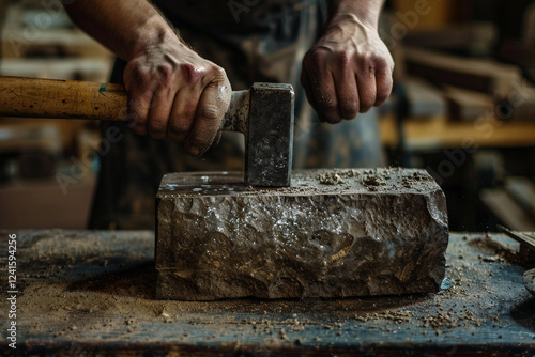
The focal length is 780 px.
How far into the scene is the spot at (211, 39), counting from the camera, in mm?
1067 millimeters

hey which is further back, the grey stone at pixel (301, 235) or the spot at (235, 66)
the spot at (235, 66)

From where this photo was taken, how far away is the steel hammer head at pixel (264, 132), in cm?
75.8 centimeters

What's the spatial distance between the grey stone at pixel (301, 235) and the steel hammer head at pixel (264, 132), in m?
0.108 meters

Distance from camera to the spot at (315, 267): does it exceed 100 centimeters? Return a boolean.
false

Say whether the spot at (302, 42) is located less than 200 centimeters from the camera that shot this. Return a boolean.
true

